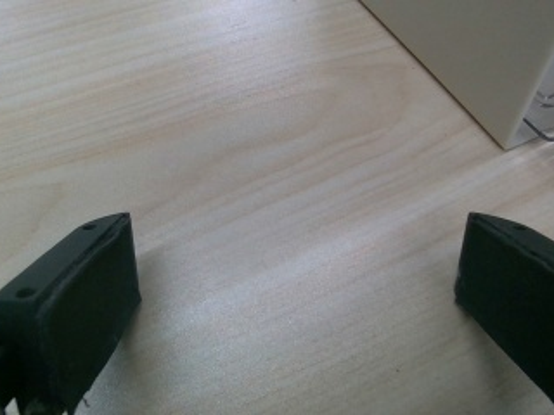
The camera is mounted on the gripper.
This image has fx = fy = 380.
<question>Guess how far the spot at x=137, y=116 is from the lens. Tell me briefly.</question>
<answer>I'd say 160 mm.</answer>
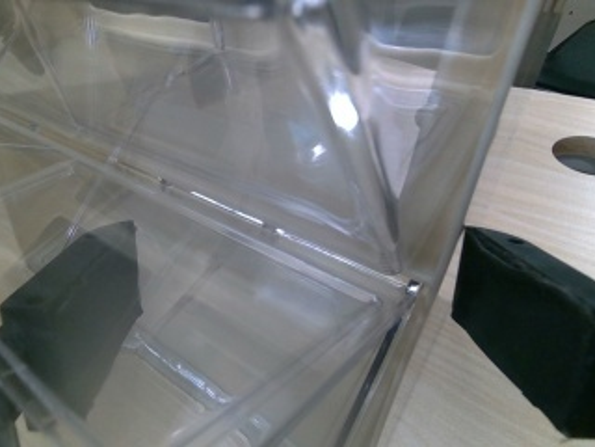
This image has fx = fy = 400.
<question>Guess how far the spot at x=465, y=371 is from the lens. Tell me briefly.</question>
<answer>I'd say 214 mm.</answer>
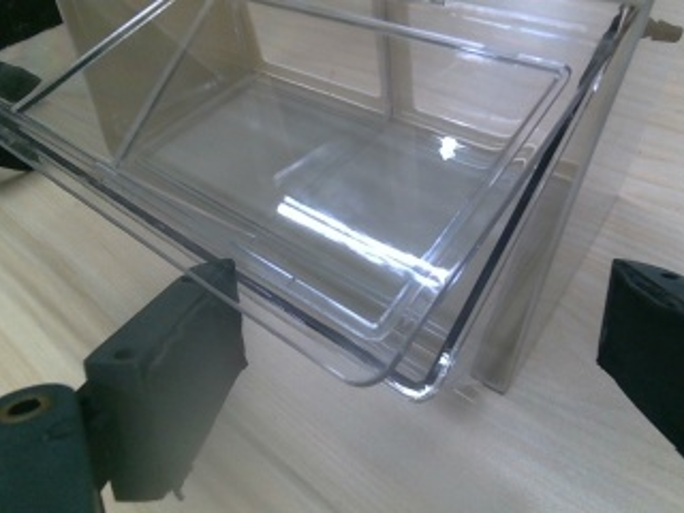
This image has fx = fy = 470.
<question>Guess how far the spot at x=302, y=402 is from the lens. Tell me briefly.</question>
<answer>I'd say 182 mm.</answer>
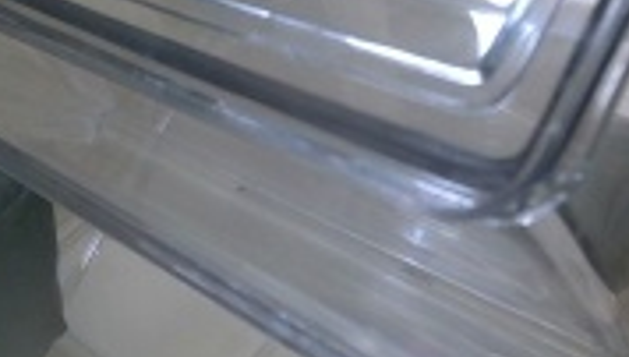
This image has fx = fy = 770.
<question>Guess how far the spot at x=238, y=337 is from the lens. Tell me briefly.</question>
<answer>I'd say 292 mm.</answer>
